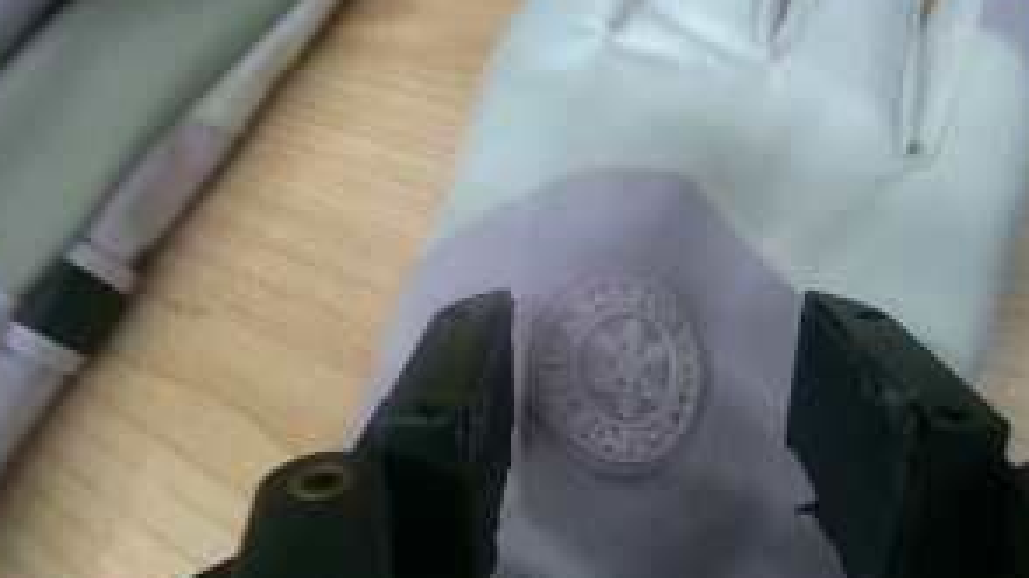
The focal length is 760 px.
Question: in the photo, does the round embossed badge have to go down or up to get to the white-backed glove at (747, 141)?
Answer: up

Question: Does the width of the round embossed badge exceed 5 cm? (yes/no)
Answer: no

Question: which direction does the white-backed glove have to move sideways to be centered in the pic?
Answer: left

